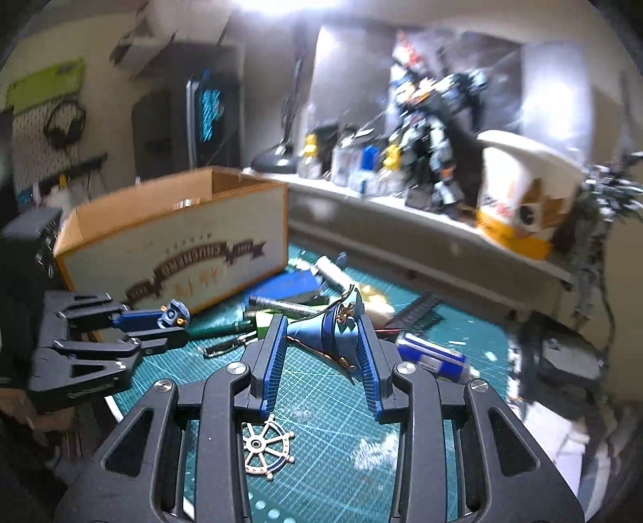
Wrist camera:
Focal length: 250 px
Input: What's the depth of the surface at (153, 103) in this frame? Report lengths in centimeters. Round it.
Output: 49cm.
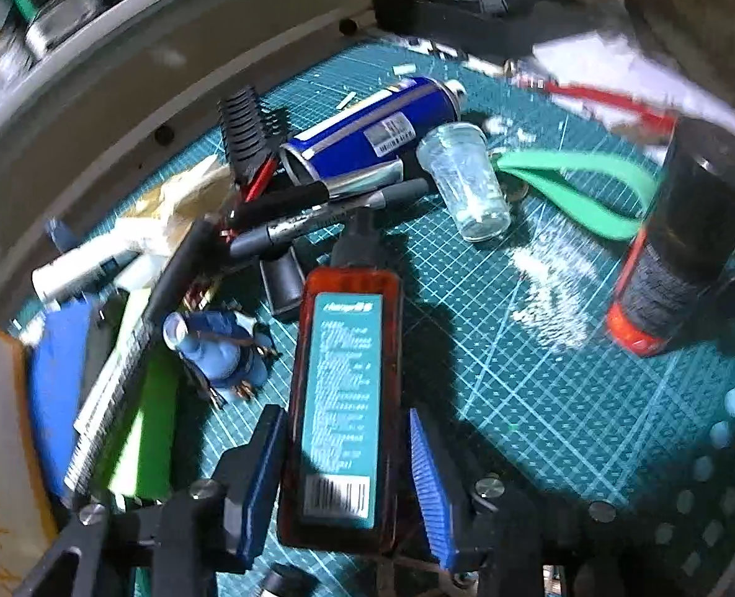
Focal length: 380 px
Input: What's the depth of the surface at (454, 491) in this frame? Report lengths in centimeters. Round it.
Output: 8cm.
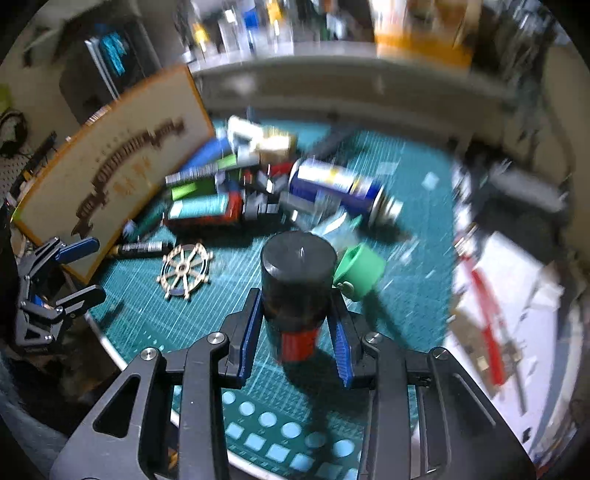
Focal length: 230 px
Input: What's the depth of the surface at (177, 314) in this frame? Report lengths in centimeters. Round it.
Output: 19cm.
